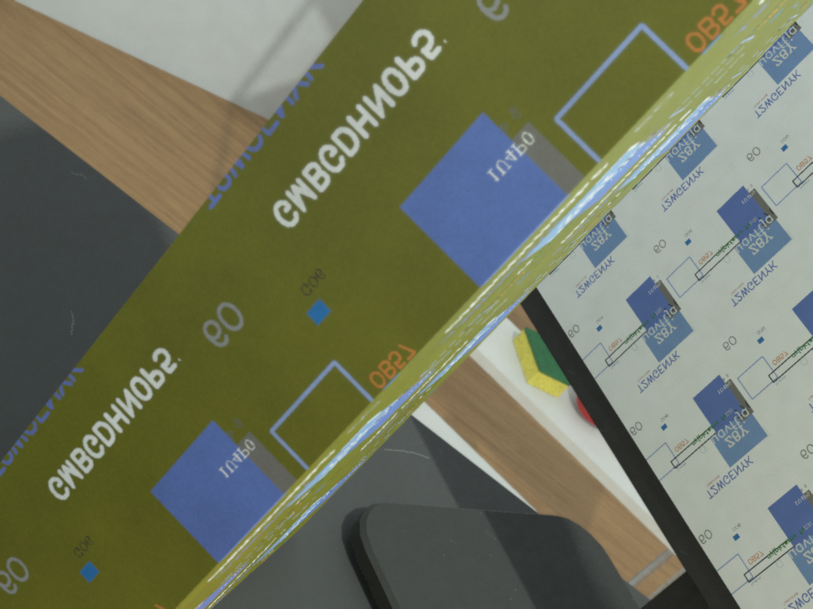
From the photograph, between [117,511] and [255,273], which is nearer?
[255,273]

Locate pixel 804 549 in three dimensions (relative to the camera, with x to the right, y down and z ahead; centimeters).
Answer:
(14.7, 9.0, 49.8)

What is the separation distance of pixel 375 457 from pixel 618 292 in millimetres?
132

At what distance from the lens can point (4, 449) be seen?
1.523 feet

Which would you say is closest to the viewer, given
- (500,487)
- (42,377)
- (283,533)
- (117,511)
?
(117,511)

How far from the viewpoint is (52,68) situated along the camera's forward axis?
2.604 metres

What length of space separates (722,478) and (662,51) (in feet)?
1.045

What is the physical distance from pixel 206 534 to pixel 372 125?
10.2 centimetres

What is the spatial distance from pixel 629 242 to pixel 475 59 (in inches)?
13.11

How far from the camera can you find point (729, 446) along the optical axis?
0.526 m

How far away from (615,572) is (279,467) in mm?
396

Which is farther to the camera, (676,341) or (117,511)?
(676,341)

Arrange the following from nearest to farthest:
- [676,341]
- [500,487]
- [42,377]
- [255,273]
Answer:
[255,273], [42,377], [676,341], [500,487]

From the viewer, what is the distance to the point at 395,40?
0.256m

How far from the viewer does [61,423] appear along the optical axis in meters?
0.309

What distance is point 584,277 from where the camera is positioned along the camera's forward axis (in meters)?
0.586

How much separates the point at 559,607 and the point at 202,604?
241mm

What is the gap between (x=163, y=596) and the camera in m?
0.310

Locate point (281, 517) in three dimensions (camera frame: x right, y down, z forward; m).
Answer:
(-0.033, 0.056, 0.358)

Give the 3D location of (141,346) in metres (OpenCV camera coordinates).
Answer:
(-0.058, 0.009, 0.295)

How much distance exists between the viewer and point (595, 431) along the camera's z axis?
78.45 inches

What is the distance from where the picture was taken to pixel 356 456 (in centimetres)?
42.1

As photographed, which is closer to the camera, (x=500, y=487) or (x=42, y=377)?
(x=42, y=377)
